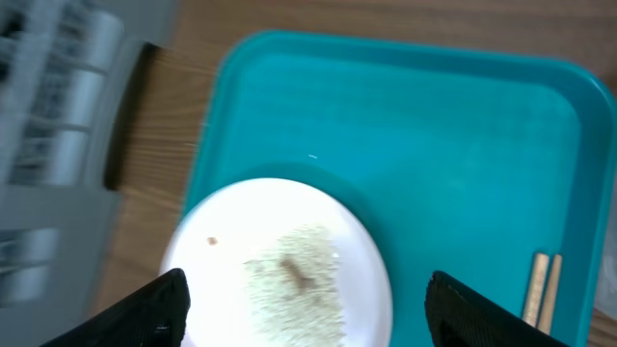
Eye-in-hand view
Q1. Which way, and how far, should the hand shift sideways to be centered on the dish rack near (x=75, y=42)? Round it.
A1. 18 cm left

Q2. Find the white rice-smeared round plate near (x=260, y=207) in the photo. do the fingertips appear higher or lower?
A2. lower

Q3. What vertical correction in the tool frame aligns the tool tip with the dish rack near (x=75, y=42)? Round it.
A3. 6 cm up

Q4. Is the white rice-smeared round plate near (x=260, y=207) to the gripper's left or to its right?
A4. left

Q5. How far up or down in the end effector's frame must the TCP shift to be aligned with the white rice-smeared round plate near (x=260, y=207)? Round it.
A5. 6 cm down

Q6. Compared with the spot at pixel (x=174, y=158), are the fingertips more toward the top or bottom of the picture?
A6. bottom

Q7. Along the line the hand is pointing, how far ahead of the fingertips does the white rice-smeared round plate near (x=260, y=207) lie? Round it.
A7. roughly 15 cm

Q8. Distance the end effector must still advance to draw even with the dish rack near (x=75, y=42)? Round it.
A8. roughly 19 cm

